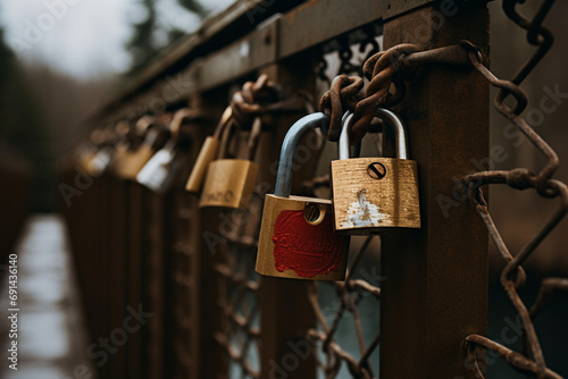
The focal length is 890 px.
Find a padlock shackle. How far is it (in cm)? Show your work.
Location: (292, 150)
Endpoints: (274, 193), (311, 114)
Size in the image = √((311 − 274)² + (193 − 114)²) = 87 px
Actual size ≈ 4.0 cm
Distance from the camera = focal length × actual size ÷ size in the image = 890 × 4.0 ÷ 87 = 40.9 cm
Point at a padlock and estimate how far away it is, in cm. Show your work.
Location: (299, 224)
Endpoints: (292, 126), (303, 278)
Size in the image = √((303 − 292)² + (278 − 126)²) = 152 px
Actual size ≈ 6.9 cm
Distance from the camera = focal length × actual size ÷ size in the image = 890 × 6.9 ÷ 152 = 40.4 cm
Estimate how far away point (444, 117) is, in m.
0.402
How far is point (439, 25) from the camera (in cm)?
40.2
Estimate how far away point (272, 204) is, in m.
0.405
